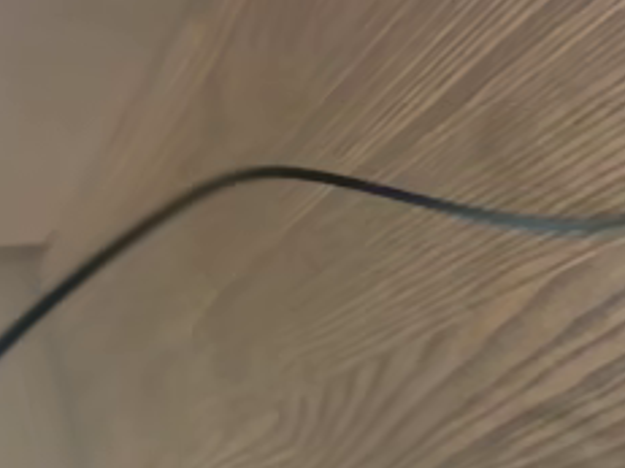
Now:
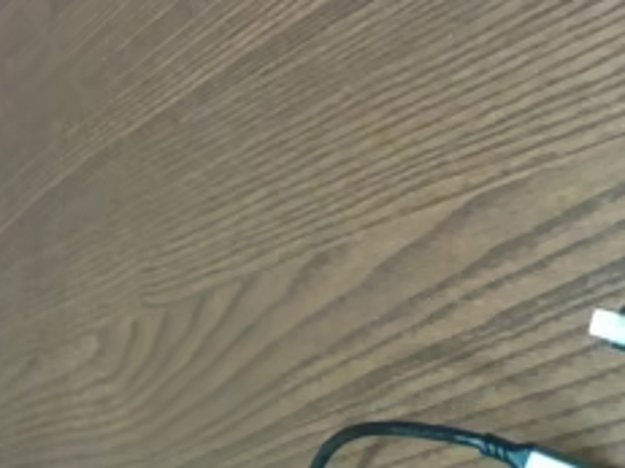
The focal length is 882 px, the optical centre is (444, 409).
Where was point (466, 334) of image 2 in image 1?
[563, 394]
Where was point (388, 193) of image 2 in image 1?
[485, 277]
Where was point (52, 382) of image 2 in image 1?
[246, 450]
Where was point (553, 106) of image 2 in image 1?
[606, 195]
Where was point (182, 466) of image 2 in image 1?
out of view
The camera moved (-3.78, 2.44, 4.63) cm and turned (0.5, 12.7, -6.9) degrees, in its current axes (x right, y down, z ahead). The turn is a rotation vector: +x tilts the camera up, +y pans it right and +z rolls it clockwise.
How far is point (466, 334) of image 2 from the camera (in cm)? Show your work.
In image 1: (563, 394)
Lens distortion: small
Without the rotation = (563, 394) rotated by (-0.5, -12.7, 6.9) degrees = (368, 404)
Disparity in x = 368 − 466 = -98 px
Pixels from centre = 368 − 444 = -76 px
Depth = (focal length × move right − pixels from centre × move ahead) ÷ disparity = (882 × (-3.78) − (-76) × 4.63) ÷ (-98) = (-3333.96 − (-351.88)) ÷ (-98) = -2982.08 ÷ (-98) = 30.4 cm
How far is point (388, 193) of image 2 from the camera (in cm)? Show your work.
In image 1: (485, 277)
Lens distortion: small
Without the rotation = (485, 277) rotated by (-0.5, -12.7, 6.9) degrees = (304, 277)
Disparity in x = 304 − 388 = -84 px
Pixels from centre = 304 − 444 = -140 px
Depth = (focal length × move right − pixels from centre × move ahead) ÷ disparity = (882 × (-3.78) − (-140) × 4.63) ÷ (-84) = (-3333.96 − (-648.2)) ÷ (-84) = -2685.76 ÷ (-84) = 32.0 cm
